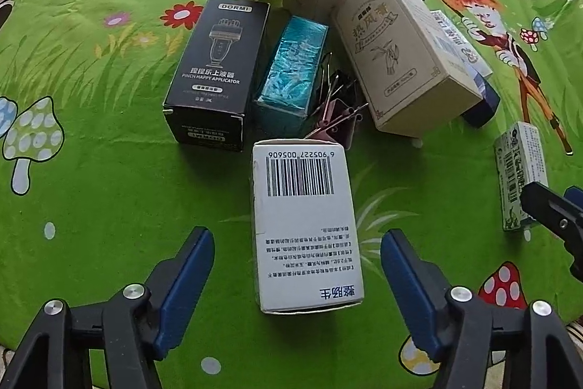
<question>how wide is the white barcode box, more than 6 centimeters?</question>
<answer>No.</answer>
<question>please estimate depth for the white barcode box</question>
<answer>About 11.3 centimeters from the camera.</answer>
